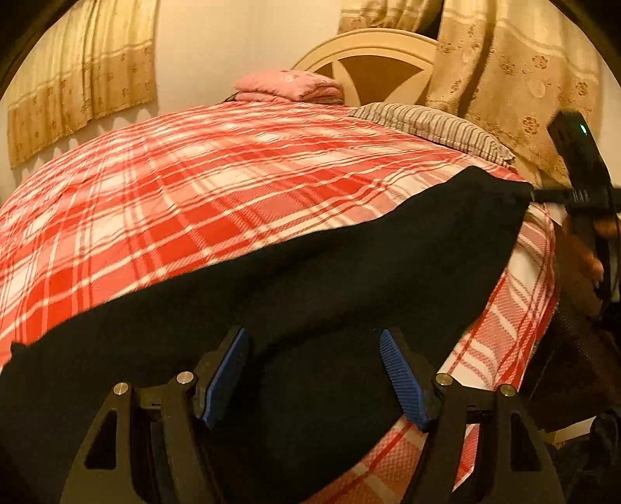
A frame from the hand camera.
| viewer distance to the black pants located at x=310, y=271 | 16 cm |
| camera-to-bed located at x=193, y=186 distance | 26 cm |
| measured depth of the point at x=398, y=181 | 28 cm |
